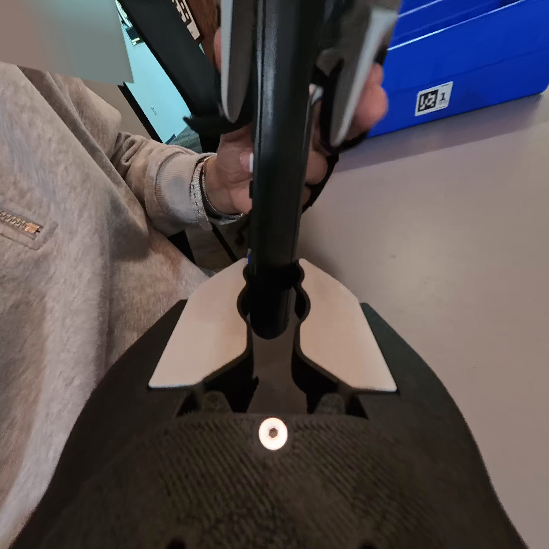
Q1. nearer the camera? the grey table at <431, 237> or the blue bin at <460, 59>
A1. the grey table

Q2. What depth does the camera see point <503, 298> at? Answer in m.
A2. 0.162 m

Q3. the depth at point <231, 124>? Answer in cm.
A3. 14.8 cm

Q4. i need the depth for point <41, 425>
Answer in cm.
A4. 14.1 cm

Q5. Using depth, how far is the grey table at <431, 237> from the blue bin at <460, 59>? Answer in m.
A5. 0.250 m

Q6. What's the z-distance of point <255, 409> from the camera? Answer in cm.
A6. 16.4 cm

